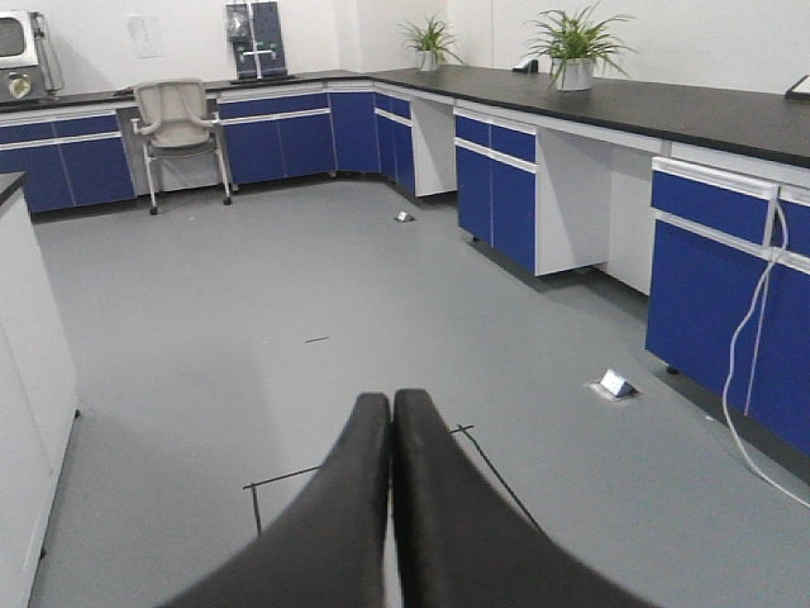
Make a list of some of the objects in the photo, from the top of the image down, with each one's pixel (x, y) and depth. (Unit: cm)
white paper sheet: [144, 32], 458.1 cm
potted green plant: [575, 42], 250.2 cm
potted green plant: [432, 42], 414.3 cm
black telephone: [527, 65], 329.6 cm
blue cabinet: [392, 114], 391.1 cm
beige office chair: [174, 122], 421.3 cm
blue cabinet: [356, 134], 442.8 cm
blue cabinet: [284, 136], 451.0 cm
blue cabinet: [81, 160], 427.7 cm
blue cabinet: [496, 169], 267.6 cm
blue cabinet: [723, 202], 151.7 cm
blue cabinet: [795, 203], 134.2 cm
blue cabinet: [703, 286], 164.7 cm
blue cabinet: [781, 388], 148.1 cm

